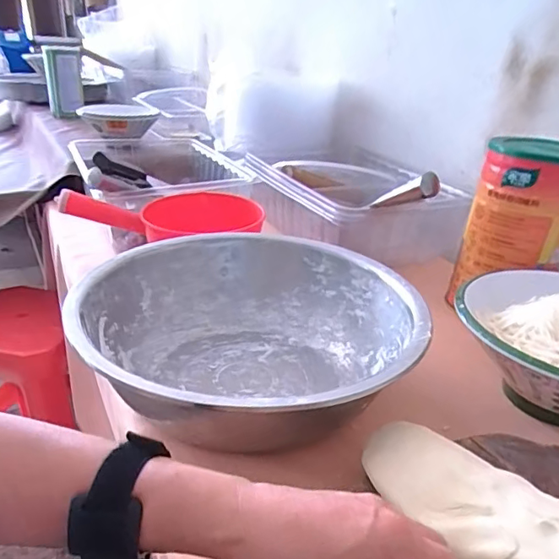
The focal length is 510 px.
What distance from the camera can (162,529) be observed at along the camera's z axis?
0.238 metres

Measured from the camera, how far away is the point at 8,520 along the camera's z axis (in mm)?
242

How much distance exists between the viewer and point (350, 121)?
112.3cm

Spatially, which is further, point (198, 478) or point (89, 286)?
point (89, 286)

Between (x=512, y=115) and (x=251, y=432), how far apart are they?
2.169ft

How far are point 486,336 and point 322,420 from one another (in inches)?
7.03

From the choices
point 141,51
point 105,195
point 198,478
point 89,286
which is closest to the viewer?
point 198,478

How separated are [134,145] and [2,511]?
99.6cm

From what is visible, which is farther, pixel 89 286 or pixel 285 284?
pixel 285 284

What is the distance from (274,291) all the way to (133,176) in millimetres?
319

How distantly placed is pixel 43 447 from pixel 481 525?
0.268 m

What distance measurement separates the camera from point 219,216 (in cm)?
82.7

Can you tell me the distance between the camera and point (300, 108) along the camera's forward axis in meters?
1.099

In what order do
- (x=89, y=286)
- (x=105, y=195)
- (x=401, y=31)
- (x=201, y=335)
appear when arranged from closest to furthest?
1. (x=89, y=286)
2. (x=201, y=335)
3. (x=105, y=195)
4. (x=401, y=31)

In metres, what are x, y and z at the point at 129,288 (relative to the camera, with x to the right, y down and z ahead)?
(-0.174, 0.011, 0.583)

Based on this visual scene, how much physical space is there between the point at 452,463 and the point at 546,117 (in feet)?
1.964

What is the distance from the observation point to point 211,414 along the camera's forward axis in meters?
0.396

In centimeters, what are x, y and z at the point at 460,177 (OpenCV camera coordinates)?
(31.4, -17.4, 93.6)

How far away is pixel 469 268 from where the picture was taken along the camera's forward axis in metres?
0.699

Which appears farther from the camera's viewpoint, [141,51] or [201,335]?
[141,51]

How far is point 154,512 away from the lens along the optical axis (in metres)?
0.239

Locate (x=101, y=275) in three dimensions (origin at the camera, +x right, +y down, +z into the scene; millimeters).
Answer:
(-190, -3, 536)

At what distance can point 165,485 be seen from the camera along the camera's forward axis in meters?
0.246
